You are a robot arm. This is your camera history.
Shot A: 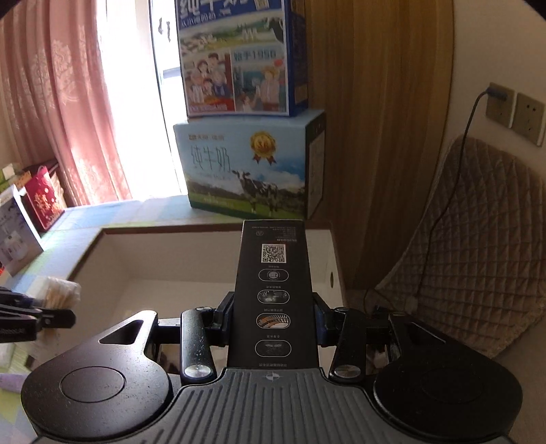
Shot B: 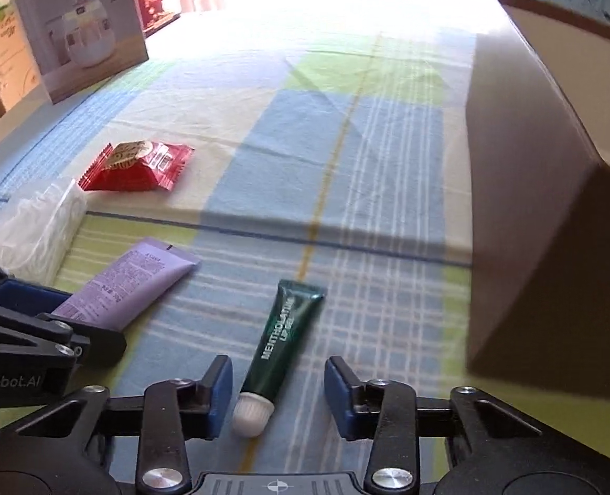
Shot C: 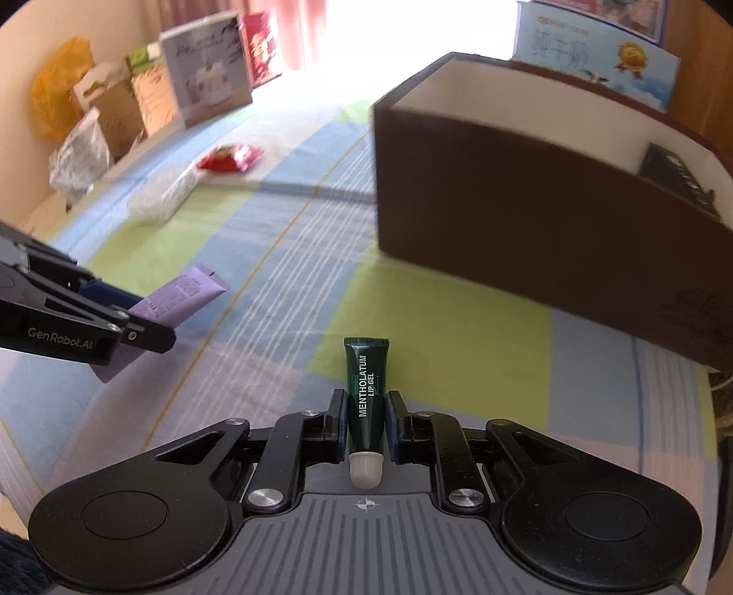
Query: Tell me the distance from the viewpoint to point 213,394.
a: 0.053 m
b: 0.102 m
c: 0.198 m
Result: c
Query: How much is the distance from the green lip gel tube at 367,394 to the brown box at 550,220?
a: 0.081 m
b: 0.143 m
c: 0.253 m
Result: b
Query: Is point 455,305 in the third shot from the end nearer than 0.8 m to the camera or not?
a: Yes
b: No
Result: a
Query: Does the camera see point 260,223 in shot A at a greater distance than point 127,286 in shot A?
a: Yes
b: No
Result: b
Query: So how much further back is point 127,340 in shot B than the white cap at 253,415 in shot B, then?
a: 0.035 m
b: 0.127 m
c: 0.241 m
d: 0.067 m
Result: a
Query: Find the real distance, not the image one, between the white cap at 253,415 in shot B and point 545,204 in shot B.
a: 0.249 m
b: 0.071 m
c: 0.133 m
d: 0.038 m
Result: c
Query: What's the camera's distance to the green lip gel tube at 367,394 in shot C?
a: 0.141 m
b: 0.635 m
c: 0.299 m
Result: a
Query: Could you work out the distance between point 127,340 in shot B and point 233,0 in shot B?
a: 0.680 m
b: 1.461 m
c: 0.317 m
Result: b
